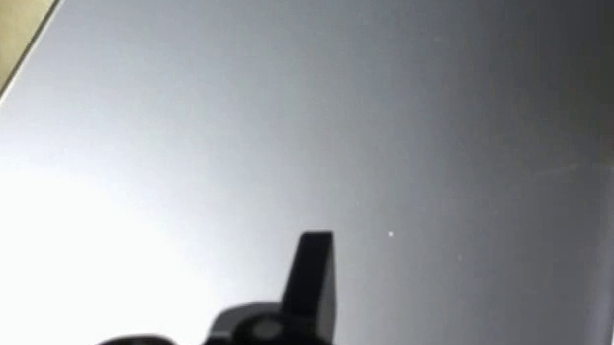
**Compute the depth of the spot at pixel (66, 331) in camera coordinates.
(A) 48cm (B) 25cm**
(B) 25cm

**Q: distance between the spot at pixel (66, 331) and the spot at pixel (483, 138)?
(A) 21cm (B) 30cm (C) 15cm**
(C) 15cm

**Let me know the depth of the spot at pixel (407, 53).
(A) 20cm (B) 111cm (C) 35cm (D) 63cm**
(A) 20cm

